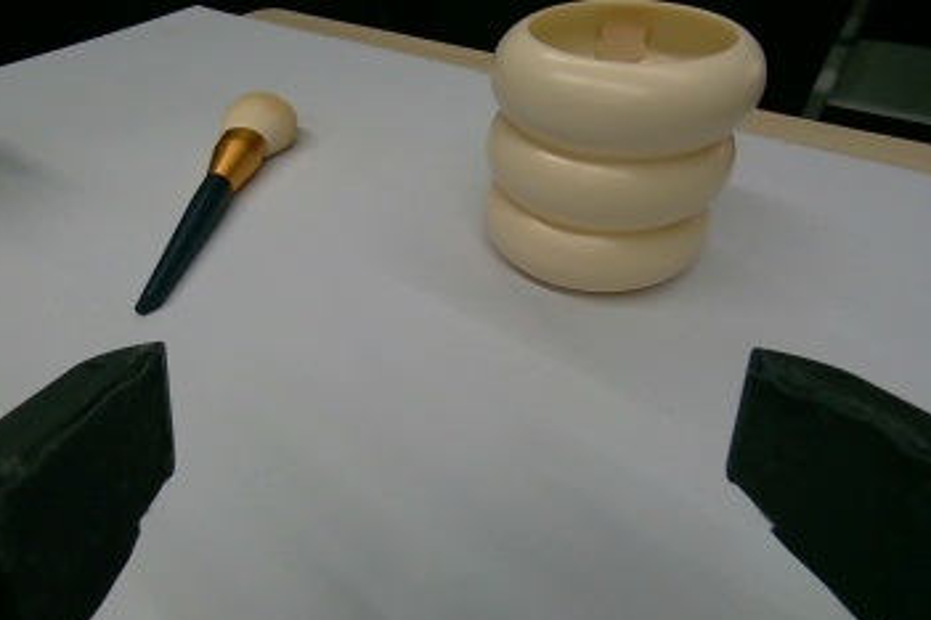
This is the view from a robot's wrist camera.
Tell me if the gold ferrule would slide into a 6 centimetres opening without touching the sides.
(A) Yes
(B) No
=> (A)
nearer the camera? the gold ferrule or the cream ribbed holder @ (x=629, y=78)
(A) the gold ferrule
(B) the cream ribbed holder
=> (B)
